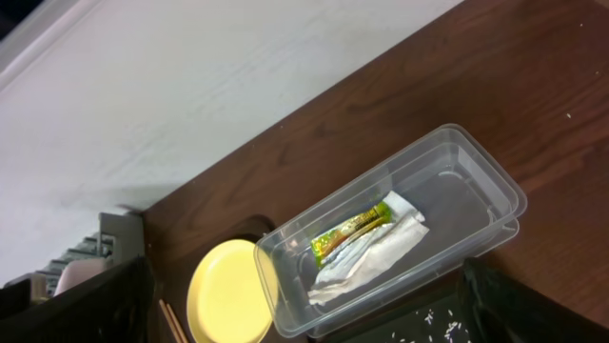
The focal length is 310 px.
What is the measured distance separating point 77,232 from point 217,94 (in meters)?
0.489

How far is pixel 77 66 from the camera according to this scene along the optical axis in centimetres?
44.2

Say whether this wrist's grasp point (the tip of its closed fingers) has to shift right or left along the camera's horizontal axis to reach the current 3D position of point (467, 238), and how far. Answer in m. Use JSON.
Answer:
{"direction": "right", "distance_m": 0.188}

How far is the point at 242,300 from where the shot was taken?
1.704ft

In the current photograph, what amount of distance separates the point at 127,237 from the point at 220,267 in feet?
0.819

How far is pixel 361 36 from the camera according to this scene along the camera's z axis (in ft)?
1.793

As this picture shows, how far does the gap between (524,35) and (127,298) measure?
2.007ft

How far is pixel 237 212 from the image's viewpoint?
0.600 meters

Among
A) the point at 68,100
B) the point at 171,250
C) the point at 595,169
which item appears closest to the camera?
the point at 595,169

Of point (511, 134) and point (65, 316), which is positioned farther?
point (511, 134)

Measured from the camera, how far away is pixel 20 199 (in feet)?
1.918

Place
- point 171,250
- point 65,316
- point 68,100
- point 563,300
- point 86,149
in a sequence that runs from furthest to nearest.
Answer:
point 171,250 → point 86,149 → point 68,100 → point 563,300 → point 65,316

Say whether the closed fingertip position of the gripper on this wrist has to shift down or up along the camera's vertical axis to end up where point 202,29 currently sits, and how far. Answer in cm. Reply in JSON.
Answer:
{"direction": "up", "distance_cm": 24.2}

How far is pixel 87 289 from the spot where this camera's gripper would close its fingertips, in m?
0.055

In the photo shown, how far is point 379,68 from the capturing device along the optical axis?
1.907ft

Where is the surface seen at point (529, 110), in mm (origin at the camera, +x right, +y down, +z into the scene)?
(323, -85, 434)

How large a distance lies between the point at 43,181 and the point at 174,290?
31.8cm

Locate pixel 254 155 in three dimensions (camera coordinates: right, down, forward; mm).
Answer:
(-97, -29, 637)

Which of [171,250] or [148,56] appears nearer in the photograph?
[148,56]

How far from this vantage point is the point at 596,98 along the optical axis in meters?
0.403

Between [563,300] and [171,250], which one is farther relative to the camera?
[171,250]

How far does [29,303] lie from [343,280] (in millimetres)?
417

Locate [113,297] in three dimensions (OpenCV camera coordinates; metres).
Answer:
(-0.047, 0.032, 0.077)

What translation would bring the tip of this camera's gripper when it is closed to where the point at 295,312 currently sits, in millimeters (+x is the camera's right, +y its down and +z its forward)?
(-8, 163, 333)

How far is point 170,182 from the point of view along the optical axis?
2.237 feet

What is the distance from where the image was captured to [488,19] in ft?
1.701

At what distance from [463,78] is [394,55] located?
0.446 ft
